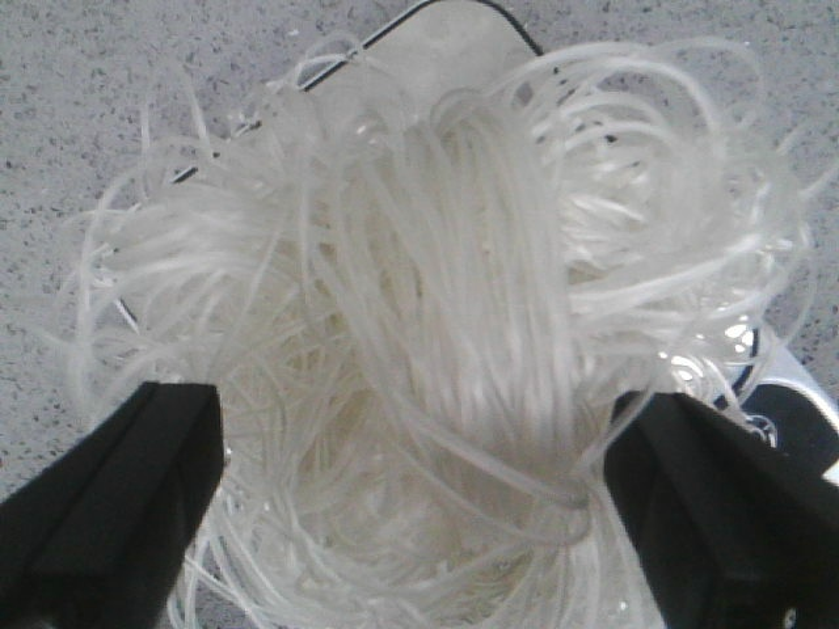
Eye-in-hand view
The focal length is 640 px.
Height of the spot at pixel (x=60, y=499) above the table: 13.3 cm
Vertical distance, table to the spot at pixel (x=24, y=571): 14.3 cm
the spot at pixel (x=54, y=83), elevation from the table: 0.0 cm
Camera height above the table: 21.3 cm
